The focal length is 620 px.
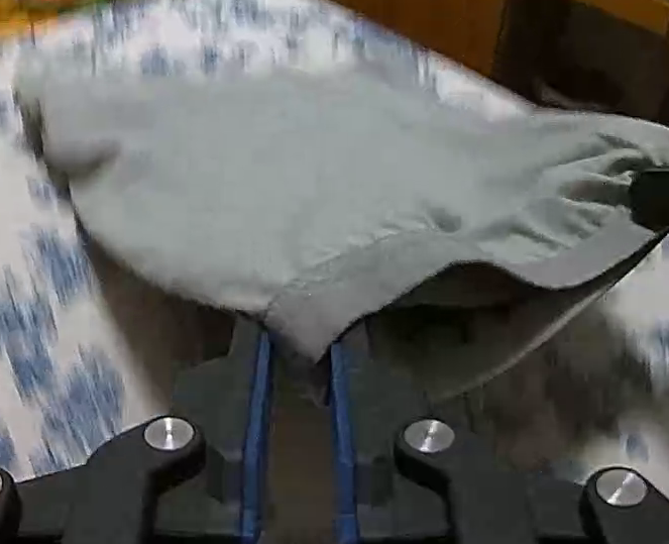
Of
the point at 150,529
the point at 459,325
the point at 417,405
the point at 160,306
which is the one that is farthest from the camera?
the point at 160,306

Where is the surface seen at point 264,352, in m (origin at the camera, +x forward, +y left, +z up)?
(0.106, 0.012, -0.014)

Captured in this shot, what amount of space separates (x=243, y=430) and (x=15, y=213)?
0.23m

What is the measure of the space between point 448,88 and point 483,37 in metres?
1.07

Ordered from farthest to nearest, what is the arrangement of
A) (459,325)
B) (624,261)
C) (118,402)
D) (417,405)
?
(118,402), (624,261), (459,325), (417,405)

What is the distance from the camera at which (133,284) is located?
0.798ft

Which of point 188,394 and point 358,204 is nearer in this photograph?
point 188,394

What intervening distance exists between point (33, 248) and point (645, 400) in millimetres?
261

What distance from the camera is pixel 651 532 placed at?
0.06m

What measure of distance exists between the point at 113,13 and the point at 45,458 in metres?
0.35

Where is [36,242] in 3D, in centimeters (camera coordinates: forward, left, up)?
(25.2, 12.9, 0.9)

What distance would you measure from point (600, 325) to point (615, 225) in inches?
3.25

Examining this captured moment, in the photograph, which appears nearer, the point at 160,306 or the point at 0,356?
the point at 0,356

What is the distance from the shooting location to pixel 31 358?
0.21 m

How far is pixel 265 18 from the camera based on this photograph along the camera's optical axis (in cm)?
43.4

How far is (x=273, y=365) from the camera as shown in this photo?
108 mm

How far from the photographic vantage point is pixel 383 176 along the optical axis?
23.0 centimetres

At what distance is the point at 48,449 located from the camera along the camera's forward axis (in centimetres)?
18.7

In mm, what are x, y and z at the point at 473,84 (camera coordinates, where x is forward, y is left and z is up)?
(396, -94, 122)

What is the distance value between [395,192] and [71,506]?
0.559 feet

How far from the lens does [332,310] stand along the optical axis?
11.4 centimetres

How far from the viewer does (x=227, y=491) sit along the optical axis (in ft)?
0.25

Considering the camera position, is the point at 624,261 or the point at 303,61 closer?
the point at 624,261
